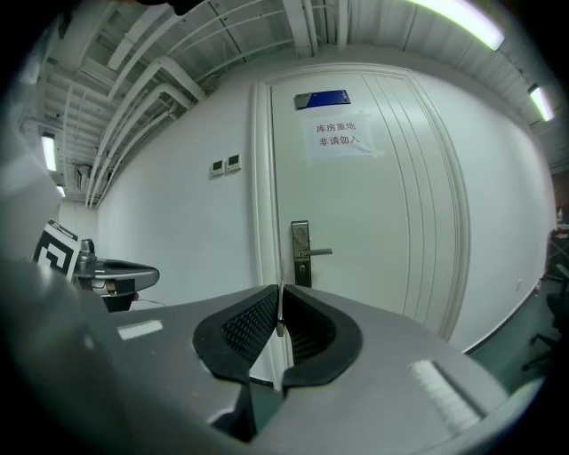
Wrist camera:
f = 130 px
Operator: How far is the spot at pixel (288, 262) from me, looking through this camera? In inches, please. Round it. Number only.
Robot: 22
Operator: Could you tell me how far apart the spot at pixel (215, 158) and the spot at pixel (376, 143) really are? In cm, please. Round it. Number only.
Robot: 82
